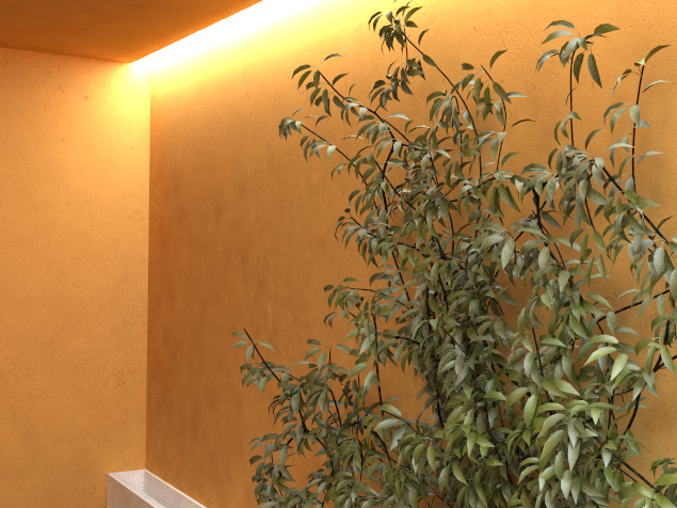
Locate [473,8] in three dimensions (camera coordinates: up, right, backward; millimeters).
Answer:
(848, 468, -3261)

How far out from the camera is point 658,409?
8.32 ft

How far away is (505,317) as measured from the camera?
10.1 ft

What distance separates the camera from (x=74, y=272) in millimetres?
5923

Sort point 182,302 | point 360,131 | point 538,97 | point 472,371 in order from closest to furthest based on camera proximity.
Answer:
point 472,371
point 538,97
point 360,131
point 182,302

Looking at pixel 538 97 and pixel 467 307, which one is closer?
pixel 467 307

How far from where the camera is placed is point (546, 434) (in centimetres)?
230

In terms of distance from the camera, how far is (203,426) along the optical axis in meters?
5.34

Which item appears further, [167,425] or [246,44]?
[167,425]

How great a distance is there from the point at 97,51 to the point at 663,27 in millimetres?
3995

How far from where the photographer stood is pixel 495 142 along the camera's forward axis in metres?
2.65

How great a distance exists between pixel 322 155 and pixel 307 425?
1.21m

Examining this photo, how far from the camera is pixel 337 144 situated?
13.3 ft

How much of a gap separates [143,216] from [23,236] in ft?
2.45

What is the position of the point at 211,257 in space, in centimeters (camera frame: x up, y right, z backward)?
(-2, -70, -525)

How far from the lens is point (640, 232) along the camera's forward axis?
7.14 ft

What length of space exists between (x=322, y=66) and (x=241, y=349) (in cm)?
156

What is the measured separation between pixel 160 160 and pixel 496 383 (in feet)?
12.2

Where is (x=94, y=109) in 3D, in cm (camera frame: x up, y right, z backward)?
(90, -151, -597)

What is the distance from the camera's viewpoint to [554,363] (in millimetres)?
2634

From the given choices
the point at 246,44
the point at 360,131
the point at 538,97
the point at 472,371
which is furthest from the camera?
the point at 246,44

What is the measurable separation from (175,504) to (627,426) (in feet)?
12.5
